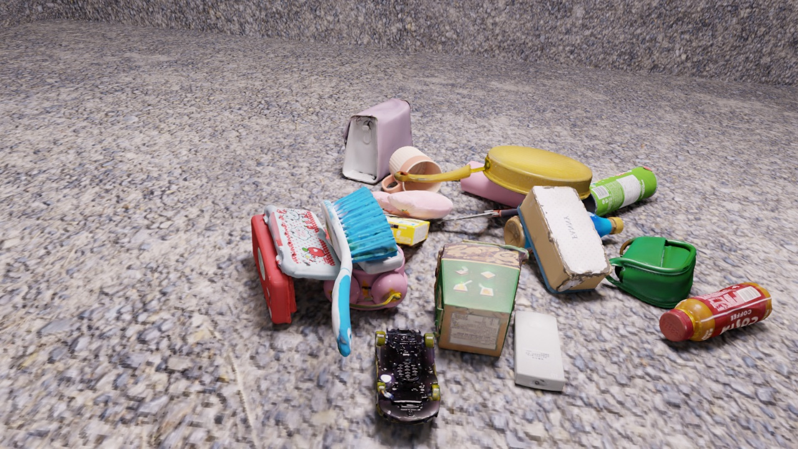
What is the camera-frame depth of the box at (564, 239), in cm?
88.2
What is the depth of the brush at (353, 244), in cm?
68.8
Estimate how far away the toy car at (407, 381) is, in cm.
63.1
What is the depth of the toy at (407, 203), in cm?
100.6
